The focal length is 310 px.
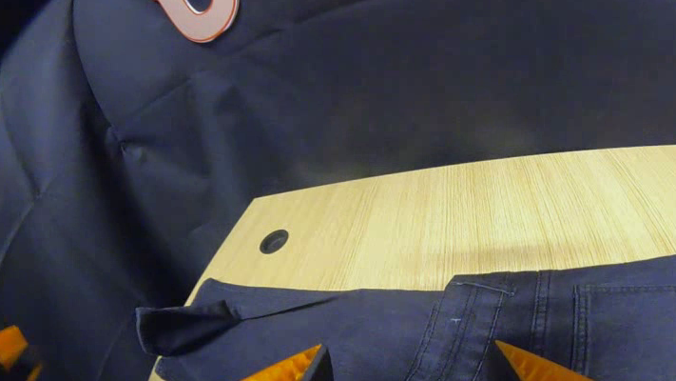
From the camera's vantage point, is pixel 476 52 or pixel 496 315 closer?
pixel 496 315

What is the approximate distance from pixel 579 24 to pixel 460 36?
0.542 feet

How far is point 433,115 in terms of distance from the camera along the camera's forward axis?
0.424 meters

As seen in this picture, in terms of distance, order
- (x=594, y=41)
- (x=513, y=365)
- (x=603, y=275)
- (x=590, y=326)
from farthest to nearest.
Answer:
1. (x=594, y=41)
2. (x=603, y=275)
3. (x=590, y=326)
4. (x=513, y=365)

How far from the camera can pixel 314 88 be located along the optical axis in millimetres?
477

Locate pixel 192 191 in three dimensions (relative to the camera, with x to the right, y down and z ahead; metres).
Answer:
(-0.425, -0.006, 0.814)

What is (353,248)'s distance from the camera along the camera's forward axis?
41.2 cm

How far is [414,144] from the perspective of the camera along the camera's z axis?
0.473 metres

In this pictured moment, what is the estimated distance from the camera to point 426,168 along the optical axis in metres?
0.496

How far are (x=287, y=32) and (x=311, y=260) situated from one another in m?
0.402

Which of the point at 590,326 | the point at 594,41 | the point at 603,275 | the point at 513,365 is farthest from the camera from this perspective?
the point at 594,41

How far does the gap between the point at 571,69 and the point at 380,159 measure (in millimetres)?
350

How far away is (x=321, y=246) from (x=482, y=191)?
0.828ft

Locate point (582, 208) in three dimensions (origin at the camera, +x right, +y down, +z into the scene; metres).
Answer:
(0.287, 0.016, 0.276)

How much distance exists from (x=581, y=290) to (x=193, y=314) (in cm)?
45.3

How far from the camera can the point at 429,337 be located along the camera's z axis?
0.647 ft

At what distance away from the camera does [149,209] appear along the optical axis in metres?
0.906

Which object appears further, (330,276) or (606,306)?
(330,276)

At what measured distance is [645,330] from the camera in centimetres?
9.8

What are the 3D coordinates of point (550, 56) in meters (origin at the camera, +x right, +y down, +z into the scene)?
(0.260, -0.212, 0.290)

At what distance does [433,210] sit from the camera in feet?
1.321

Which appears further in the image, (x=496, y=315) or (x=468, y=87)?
(x=468, y=87)

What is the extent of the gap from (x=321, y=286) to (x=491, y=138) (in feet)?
1.127
